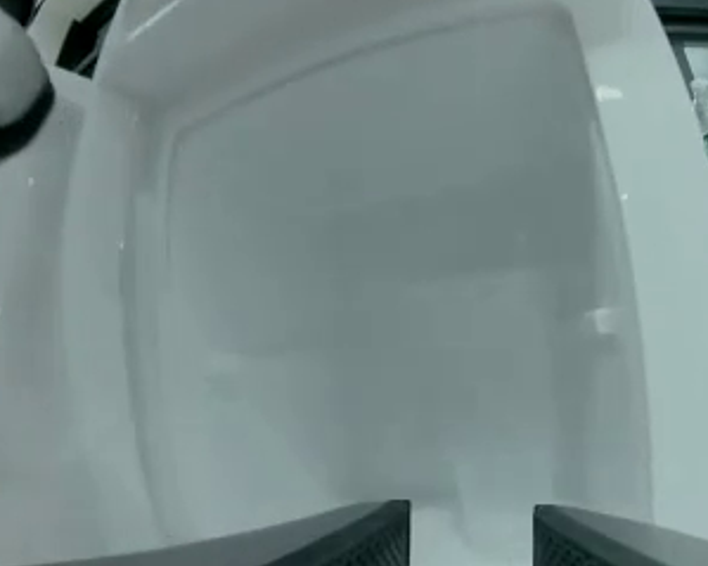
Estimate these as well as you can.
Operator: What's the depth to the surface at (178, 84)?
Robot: 0.201 m
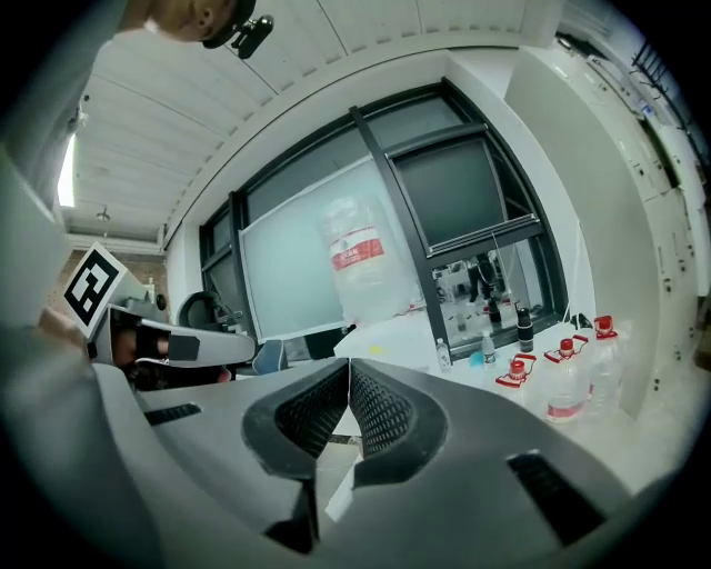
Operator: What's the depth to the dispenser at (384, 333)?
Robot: 0.455 m
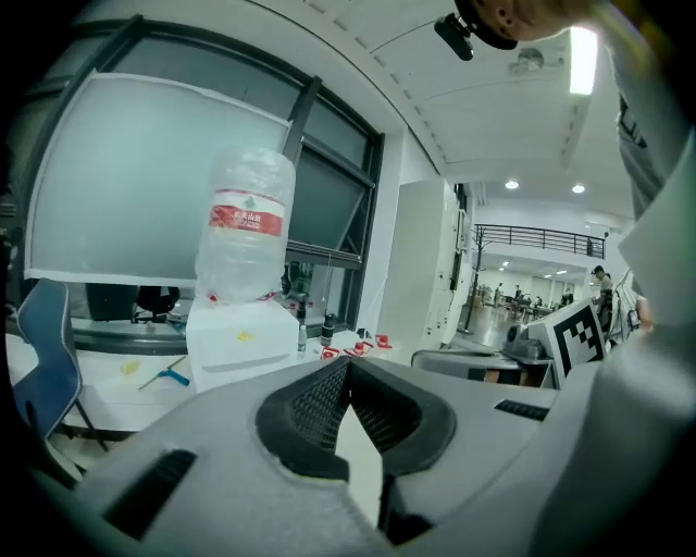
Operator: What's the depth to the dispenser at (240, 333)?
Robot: 0.348 m
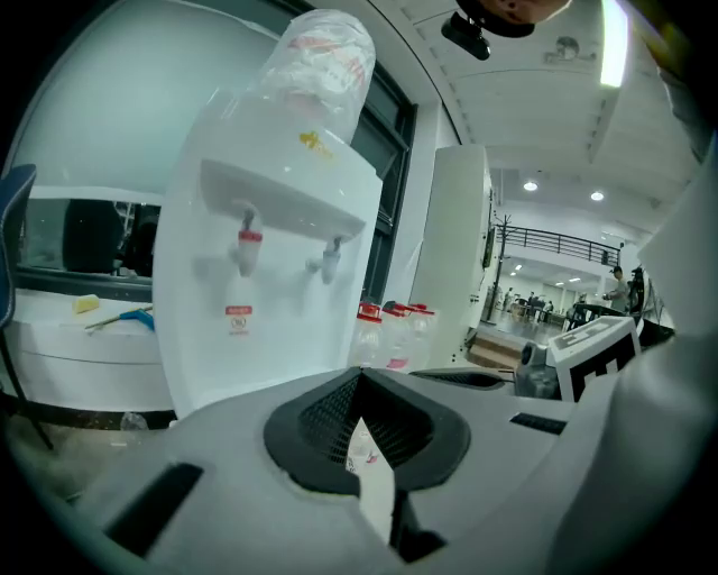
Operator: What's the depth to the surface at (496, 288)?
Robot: 2.217 m
